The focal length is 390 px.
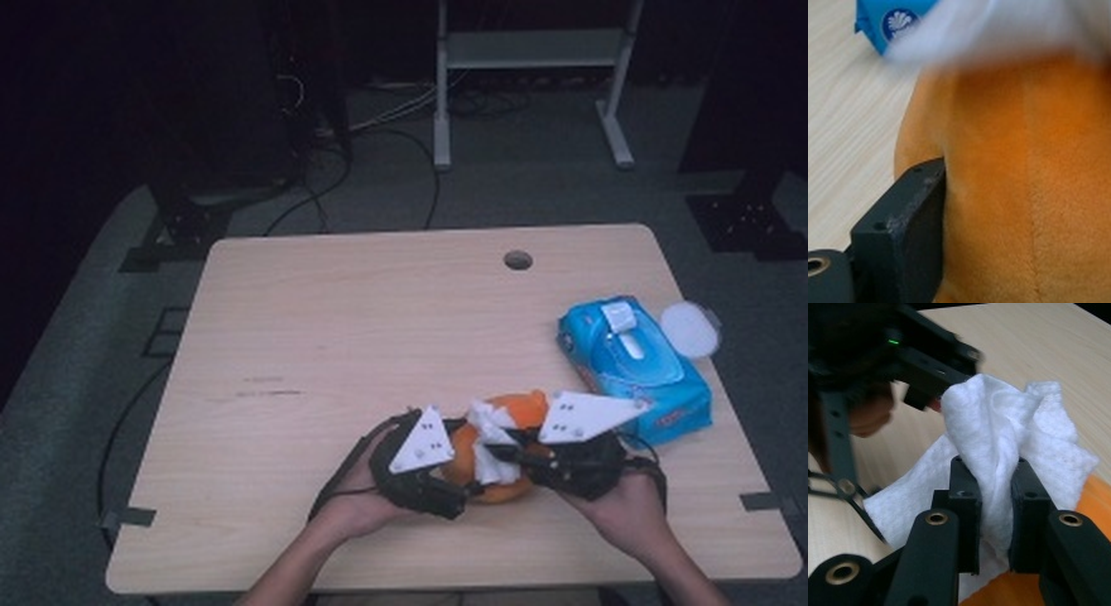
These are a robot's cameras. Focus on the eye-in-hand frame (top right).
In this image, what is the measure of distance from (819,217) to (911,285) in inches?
7.16

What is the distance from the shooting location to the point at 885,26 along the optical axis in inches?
12.33

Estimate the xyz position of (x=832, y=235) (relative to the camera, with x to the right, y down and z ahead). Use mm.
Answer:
(-66, 45, 227)

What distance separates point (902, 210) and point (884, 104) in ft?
0.78

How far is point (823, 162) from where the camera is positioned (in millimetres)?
274

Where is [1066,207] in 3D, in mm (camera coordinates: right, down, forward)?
(19, 10, 69)

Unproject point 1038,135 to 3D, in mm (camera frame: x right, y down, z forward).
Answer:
(15, -3, 73)

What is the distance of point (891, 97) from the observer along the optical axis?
0.31m

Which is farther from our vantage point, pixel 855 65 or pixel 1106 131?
pixel 855 65

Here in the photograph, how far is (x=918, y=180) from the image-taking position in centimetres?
8.3

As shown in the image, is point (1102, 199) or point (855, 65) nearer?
point (1102, 199)

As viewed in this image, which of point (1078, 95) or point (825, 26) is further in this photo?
point (825, 26)

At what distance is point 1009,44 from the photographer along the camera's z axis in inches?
2.83

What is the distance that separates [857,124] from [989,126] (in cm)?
22.9

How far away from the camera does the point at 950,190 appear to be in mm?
83

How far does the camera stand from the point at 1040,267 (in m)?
0.07

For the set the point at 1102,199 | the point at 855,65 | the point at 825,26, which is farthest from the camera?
the point at 825,26

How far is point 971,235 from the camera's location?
0.253ft

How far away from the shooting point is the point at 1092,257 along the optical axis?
0.07 metres

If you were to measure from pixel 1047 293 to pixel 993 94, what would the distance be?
0.04 metres

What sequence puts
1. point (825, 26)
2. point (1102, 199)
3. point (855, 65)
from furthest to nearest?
point (825, 26)
point (855, 65)
point (1102, 199)
